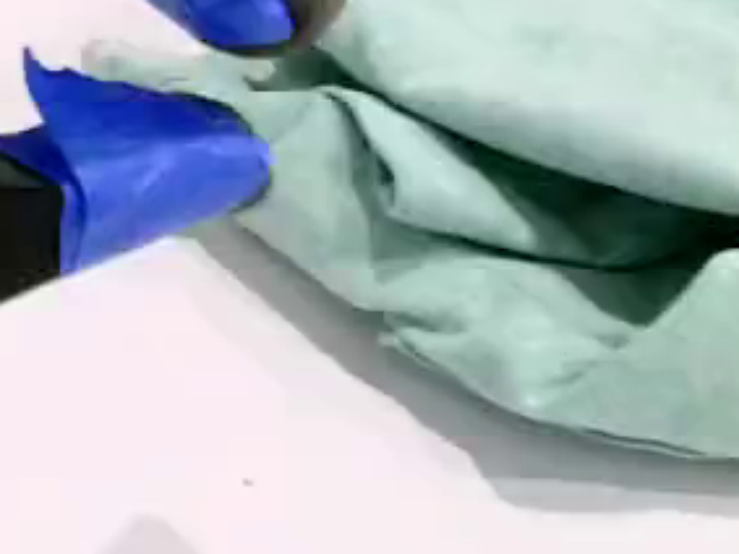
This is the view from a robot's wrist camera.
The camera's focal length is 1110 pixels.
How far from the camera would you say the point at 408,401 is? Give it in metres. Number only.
0.17
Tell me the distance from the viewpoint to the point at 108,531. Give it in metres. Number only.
0.15
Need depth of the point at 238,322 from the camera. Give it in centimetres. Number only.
18
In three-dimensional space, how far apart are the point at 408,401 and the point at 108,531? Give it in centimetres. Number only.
5
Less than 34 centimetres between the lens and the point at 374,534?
yes
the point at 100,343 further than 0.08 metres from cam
yes
